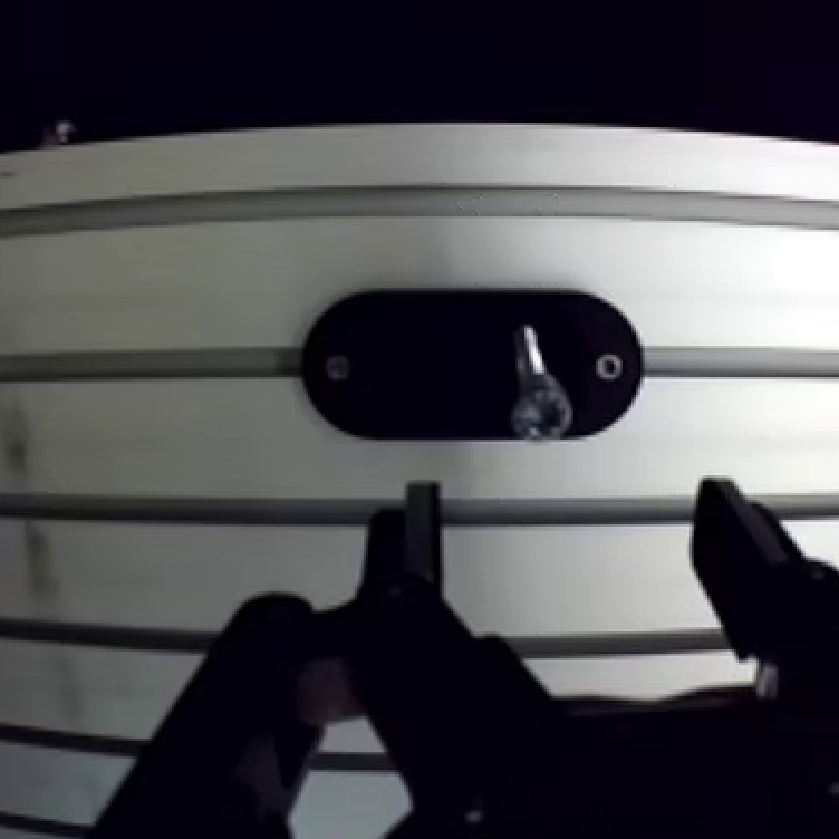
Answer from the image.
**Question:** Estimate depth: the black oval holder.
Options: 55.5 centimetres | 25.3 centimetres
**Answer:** 25.3 centimetres

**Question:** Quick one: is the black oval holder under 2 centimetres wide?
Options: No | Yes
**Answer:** No

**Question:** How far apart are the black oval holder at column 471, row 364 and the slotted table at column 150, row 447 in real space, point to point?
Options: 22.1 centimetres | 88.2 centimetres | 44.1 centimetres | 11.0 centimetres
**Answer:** 11.0 centimetres

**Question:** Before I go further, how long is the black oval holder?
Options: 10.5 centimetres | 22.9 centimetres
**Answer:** 10.5 centimetres

